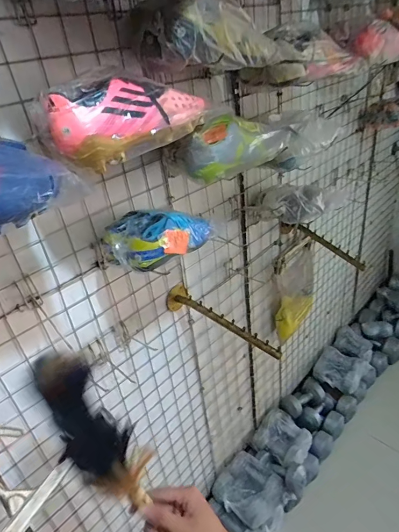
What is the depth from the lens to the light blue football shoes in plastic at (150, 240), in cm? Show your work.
Edge pixels: (106, 261), (201, 217)
True size across the line of sight ≈ 19.4 cm
Size in pixels = √((201 - 106)² + (261 - 217)²) = 105 px
Focal length ≈ 370 px
Depth = focal length · true size / size in pixels = 370 · 19.4 / 105 = 68.4 cm
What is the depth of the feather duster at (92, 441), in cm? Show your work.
Edge pixels: (35, 360), (144, 507)
True size across the line of sight ≈ 23.4 cm
Size in pixels = √((144 - 35)² + (507 - 360)²) = 183 px
Depth = focal length · true size / size in pixels = 370 · 23.4 / 183 = 47.3 cm
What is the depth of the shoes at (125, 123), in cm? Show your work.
Edge pixels: (65, 160), (203, 98)
True size across the line of sight ≈ 21.4 cm
Size in pixels = √((203 - 65)² + (160 - 98)²) = 151 px
Depth = focal length · true size / size in pixels = 370 · 21.4 / 151 = 52.4 cm
